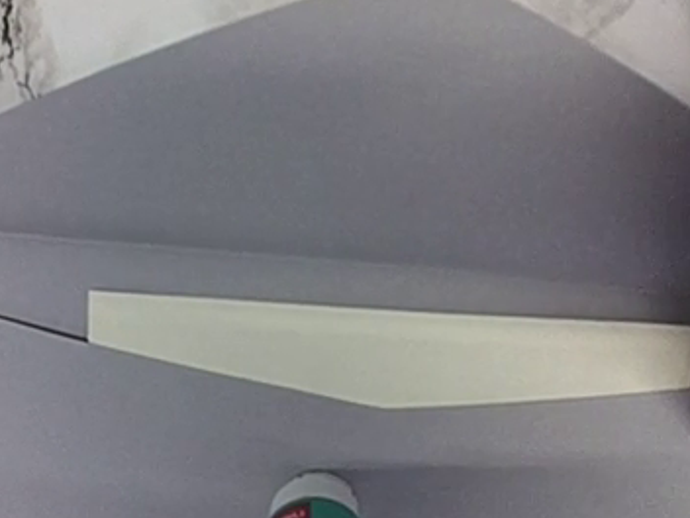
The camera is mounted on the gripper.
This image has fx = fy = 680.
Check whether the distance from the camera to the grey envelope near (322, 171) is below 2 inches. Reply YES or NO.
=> NO.
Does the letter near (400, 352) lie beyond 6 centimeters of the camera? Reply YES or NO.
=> YES.
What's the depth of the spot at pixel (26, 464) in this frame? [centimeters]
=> I'd estimate 13.6 centimeters.
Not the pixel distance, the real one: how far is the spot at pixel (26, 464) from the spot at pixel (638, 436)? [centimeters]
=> About 13.5 centimeters, straight-line.
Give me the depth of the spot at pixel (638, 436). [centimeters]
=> 13.4 centimeters, roughly.
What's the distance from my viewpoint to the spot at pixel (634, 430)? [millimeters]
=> I'd say 134 millimeters.
